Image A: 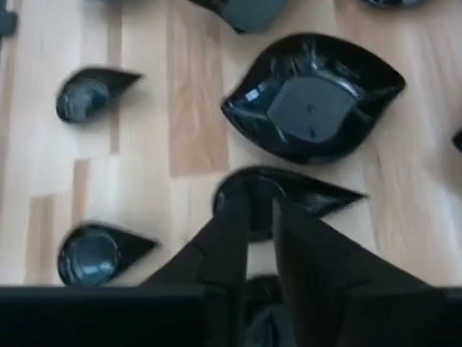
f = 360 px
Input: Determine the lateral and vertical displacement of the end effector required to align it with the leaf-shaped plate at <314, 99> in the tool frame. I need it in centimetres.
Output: Approximately 4.3 cm right and 0.7 cm up.
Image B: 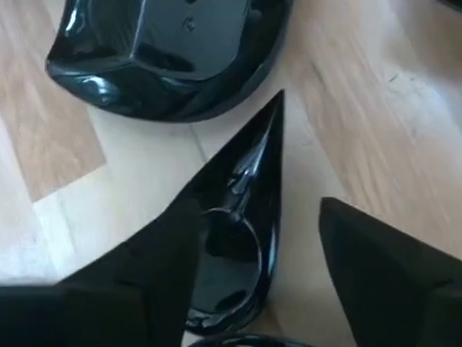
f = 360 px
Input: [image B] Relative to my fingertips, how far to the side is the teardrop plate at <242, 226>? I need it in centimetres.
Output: 0.5 cm left.
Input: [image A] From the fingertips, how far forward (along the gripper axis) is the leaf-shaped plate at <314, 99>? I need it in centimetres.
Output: About 12.0 cm along the axis.
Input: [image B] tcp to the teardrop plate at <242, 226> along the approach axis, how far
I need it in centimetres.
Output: 0.8 cm more.
